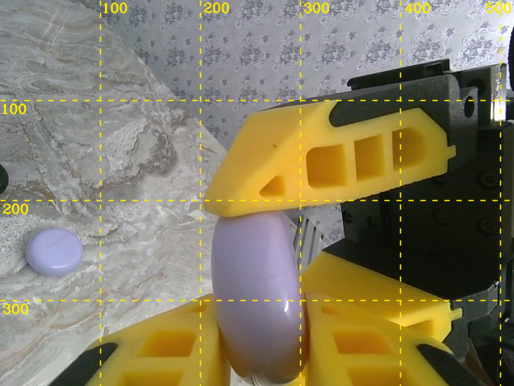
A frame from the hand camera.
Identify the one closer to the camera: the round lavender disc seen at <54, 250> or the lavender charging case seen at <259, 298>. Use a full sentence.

Looking at the round lavender disc seen at <54, 250> and the lavender charging case seen at <259, 298>, the camera sits closer to the lavender charging case.

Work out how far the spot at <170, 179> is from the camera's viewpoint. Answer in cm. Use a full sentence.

The spot at <170, 179> appears at a camera distance of 51.7 centimeters.

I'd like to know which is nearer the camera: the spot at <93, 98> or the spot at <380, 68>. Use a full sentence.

Out of the spot at <93, 98> and the spot at <380, 68>, closest to the camera is the spot at <93, 98>.

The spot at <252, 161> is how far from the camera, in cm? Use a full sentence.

The picture puts the spot at <252, 161> at a depth of 8.0 centimeters.

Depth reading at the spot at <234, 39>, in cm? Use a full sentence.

The picture puts the spot at <234, 39> at a depth of 66.4 centimeters.

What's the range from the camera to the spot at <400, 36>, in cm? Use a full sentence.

In this image, the depth of the spot at <400, 36> is roughly 59.3 centimeters.

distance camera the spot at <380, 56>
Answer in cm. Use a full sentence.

The z-distance from the camera to the spot at <380, 56> is 61.5 centimeters.

